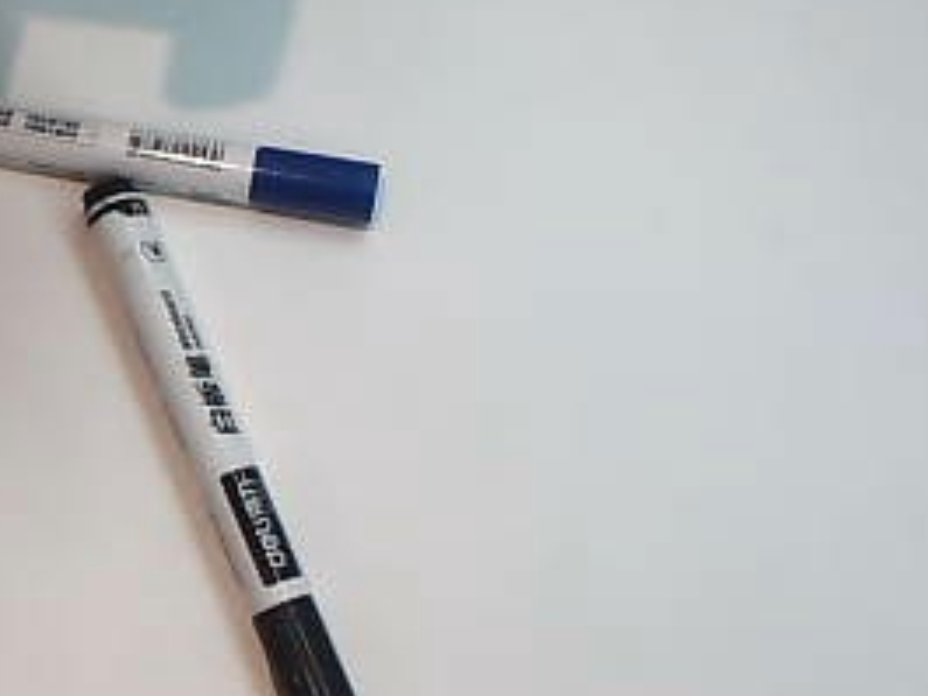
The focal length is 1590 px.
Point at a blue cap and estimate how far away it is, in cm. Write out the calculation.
Position in the image: (309, 183)
Edge pixels: (255, 173), (375, 196)
Size in the image = √((375 − 255)² + (196 − 173)²) = 122 px
True size ≈ 3.0 cm
Distance from the camera = focal length × true size / size in the image = 1590 × 3.0 / 122 = 39.1 cm
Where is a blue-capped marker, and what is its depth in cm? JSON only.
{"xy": [92, 148], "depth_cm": 39.9}
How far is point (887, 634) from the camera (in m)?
0.373
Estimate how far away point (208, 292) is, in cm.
39.8
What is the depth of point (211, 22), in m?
0.420
